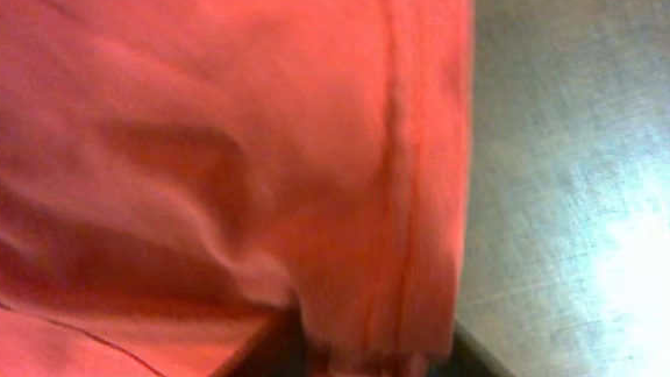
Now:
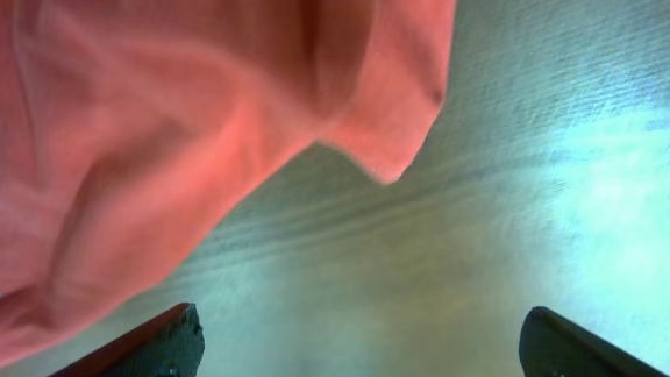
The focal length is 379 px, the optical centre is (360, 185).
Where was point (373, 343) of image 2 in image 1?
out of view
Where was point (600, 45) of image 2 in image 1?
out of view
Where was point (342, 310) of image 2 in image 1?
out of view
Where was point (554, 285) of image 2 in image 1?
out of view
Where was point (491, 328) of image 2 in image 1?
out of view
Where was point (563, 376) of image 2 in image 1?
on the gripper
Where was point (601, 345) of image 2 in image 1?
on the gripper
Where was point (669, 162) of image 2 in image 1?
out of view
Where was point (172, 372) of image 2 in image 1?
on the gripper
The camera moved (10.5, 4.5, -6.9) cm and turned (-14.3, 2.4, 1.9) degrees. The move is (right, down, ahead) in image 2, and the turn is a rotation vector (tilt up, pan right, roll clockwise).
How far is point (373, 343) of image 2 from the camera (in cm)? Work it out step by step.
Match in image 1: out of view, so can't triangulate
Estimated depth ≈ 27.4 cm
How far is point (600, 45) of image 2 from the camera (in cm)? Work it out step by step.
Match in image 1: out of view, so can't triangulate
Estimated depth ≈ 15.0 cm
